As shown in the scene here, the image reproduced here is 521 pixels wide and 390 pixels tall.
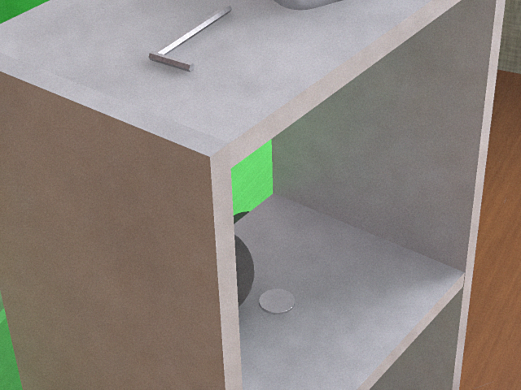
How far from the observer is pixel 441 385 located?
741 millimetres

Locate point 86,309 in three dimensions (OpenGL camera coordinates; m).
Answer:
(-0.085, -0.056, -0.507)

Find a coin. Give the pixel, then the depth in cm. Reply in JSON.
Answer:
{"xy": [277, 301], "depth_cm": 65.3}

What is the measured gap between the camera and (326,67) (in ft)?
1.470

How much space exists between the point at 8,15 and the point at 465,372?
2.183 ft

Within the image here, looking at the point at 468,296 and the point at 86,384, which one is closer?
the point at 86,384

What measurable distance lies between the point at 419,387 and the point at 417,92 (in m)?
0.243

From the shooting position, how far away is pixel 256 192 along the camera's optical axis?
3.245 feet

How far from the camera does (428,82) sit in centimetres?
61.8

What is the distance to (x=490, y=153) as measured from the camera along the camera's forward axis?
120.7 cm

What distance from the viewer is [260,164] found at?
98.1 centimetres

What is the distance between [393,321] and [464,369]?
313 mm

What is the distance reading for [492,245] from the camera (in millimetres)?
1067

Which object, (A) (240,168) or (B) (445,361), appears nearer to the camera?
(B) (445,361)

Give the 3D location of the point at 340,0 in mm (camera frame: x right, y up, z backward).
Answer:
(39, 95, -502)

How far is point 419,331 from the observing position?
64.4 cm

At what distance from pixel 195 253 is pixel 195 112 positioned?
58 mm
